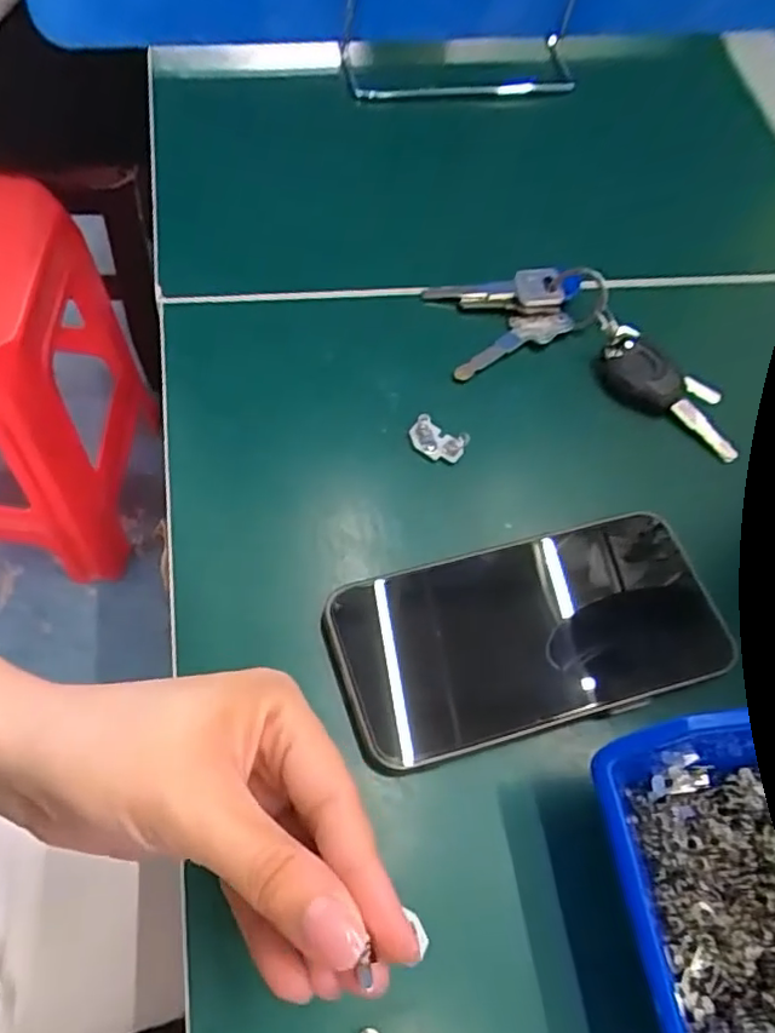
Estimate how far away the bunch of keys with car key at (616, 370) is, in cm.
35.3
